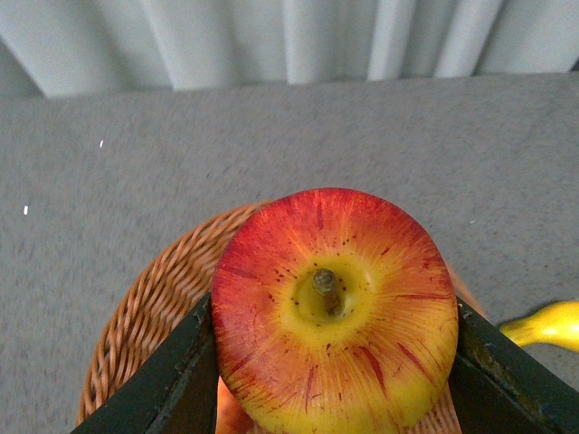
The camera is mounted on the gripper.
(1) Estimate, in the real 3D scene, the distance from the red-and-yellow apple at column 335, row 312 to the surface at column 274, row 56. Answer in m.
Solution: 0.409
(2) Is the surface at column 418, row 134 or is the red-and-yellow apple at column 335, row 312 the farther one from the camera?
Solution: surface at column 418, row 134
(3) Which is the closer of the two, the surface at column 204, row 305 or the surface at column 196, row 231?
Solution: surface at column 204, row 305
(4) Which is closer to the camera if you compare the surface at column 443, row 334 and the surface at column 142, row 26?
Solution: surface at column 443, row 334
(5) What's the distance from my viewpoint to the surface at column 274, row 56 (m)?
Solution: 0.429
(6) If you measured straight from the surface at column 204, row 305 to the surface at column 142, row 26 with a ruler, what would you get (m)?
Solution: 0.421
